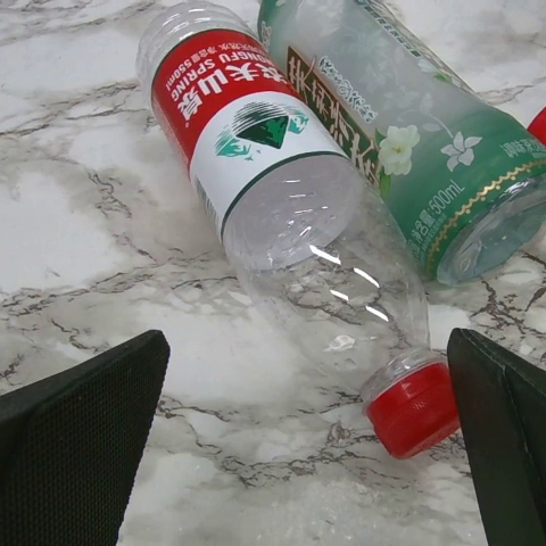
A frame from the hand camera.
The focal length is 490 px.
Question: Given the gripper's current pointing direction, how far ahead of the fingertips is the green bottle? A rough figure will do.
Answer: around 5cm

Question: What's the horizontal offset of the green bottle from the tool tip in this view? A rough figure will do.
Answer: right: 5cm

